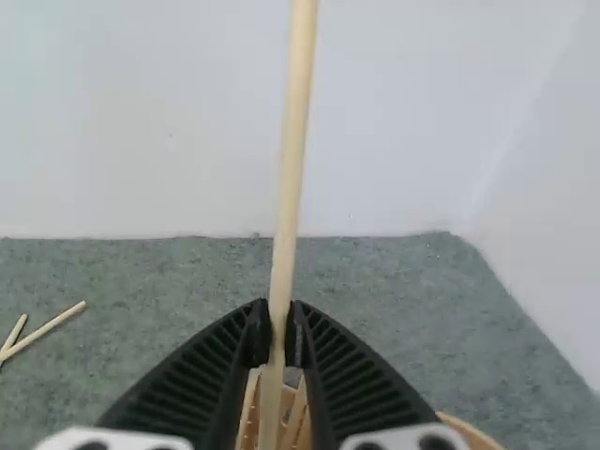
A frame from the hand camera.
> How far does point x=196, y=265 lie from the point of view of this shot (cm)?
45.1
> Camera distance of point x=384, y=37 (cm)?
40.9
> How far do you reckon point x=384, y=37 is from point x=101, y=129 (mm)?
284
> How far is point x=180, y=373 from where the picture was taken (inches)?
3.7
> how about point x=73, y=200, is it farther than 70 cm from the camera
Nope.
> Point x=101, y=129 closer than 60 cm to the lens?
Yep.
